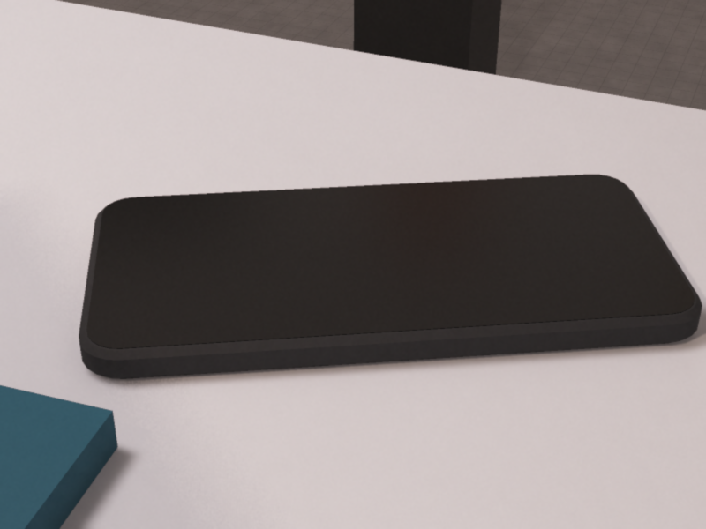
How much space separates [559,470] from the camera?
23.0 centimetres

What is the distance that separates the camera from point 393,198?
30.3 cm

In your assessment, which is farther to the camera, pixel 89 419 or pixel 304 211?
pixel 304 211

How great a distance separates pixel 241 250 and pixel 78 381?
0.053 metres

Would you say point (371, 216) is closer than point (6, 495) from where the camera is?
No

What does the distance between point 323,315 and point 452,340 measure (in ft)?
0.097

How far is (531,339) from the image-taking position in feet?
0.847

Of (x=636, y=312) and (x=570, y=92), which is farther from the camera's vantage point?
(x=570, y=92)

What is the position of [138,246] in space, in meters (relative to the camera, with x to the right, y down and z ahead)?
(-0.053, -0.004, 0.283)

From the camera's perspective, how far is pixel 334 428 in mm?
240

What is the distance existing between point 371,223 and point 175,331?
6.4 centimetres

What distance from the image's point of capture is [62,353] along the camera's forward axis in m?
0.261

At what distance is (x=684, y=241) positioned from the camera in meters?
0.302

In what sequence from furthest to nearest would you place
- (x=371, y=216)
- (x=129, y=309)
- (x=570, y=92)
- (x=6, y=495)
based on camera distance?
1. (x=570, y=92)
2. (x=371, y=216)
3. (x=129, y=309)
4. (x=6, y=495)

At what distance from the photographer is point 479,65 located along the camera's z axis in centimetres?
190.5

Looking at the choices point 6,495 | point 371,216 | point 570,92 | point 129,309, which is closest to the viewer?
point 6,495

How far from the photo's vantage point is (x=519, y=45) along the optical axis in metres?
2.345

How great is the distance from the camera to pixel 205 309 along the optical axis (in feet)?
0.858

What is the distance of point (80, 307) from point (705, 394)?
0.146m

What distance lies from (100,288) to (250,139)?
9.6cm

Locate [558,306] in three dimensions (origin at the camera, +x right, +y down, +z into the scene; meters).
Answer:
(0.047, 0.010, 0.263)

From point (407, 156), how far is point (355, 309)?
9.1 centimetres

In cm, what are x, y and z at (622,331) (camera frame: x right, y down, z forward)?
(6.1, 1.5, 26.0)
